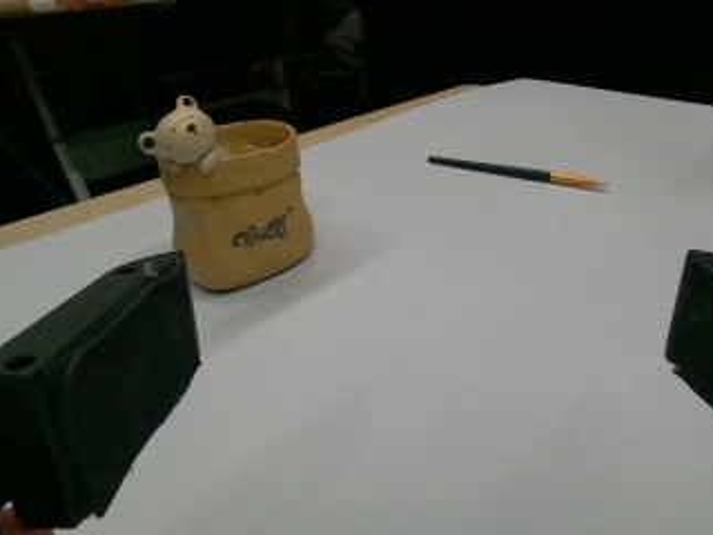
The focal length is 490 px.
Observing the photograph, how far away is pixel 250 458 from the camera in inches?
7.56

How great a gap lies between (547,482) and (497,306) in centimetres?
10.3

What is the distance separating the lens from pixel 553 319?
0.240 meters

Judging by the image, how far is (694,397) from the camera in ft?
0.620

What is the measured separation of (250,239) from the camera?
275 mm

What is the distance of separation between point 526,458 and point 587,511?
1.05 inches

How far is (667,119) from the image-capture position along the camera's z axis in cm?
48.0

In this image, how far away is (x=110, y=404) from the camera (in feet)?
0.221

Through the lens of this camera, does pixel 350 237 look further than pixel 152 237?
No

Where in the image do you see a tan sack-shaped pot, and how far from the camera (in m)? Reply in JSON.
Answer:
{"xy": [239, 206], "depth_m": 0.264}

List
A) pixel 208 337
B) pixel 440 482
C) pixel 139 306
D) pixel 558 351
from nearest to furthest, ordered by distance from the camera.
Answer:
pixel 139 306 → pixel 440 482 → pixel 558 351 → pixel 208 337

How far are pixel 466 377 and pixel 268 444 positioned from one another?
8.9 cm

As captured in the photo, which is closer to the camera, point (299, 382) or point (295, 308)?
point (299, 382)

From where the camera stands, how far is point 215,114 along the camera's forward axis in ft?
4.602

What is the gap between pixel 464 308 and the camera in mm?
254

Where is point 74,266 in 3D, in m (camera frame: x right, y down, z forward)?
(-0.184, -0.001, 0.333)

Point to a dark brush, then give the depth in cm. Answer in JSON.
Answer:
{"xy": [518, 170], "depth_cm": 38.8}

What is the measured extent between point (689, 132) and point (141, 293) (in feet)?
1.736

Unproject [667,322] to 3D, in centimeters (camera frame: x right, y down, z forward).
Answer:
(15.5, 2.7, 22.8)
